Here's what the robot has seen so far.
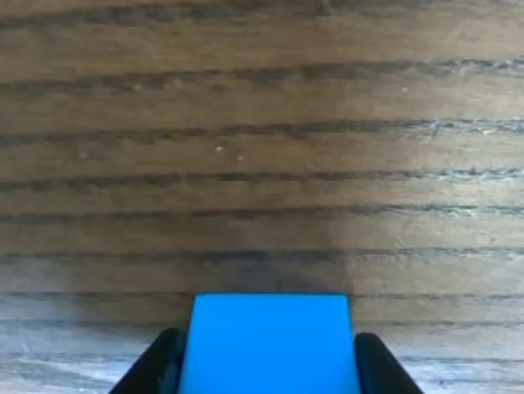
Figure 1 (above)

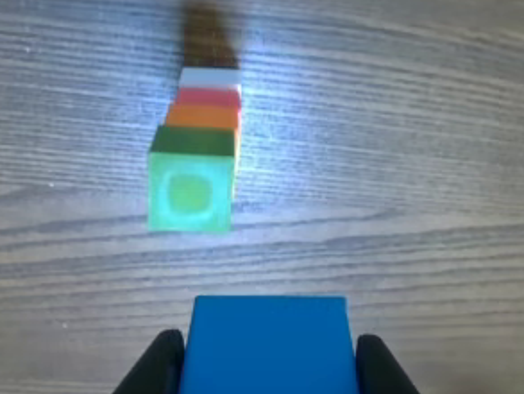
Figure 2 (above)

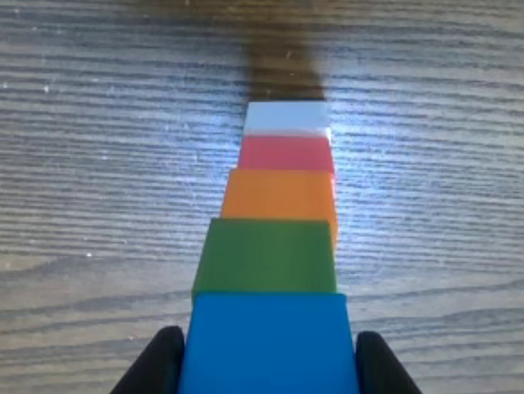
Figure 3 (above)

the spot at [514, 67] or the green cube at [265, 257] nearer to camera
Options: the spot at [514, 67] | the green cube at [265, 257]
the green cube at [265, 257]
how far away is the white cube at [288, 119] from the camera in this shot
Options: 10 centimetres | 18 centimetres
18 centimetres
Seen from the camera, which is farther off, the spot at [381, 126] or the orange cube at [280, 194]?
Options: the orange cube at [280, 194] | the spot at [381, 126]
the spot at [381, 126]
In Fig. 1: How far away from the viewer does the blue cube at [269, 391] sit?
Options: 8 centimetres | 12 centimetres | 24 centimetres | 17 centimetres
8 centimetres
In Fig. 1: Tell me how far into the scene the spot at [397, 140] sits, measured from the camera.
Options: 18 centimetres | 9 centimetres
9 centimetres
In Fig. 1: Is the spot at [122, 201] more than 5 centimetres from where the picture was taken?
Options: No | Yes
Yes
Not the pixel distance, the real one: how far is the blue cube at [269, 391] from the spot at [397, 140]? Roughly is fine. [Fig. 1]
4 centimetres
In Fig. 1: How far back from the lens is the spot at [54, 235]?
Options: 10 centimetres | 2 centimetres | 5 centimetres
10 centimetres
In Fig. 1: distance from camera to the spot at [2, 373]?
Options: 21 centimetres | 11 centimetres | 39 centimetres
11 centimetres
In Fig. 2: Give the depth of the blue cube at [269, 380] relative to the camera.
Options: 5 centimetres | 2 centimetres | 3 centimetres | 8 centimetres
8 centimetres
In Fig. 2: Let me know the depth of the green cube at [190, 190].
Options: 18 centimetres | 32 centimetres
18 centimetres
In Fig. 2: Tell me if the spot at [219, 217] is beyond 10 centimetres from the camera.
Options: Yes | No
Yes
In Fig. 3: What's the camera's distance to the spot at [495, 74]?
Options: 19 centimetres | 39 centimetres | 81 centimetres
19 centimetres
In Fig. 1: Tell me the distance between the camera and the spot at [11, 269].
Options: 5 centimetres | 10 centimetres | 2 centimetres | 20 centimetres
10 centimetres
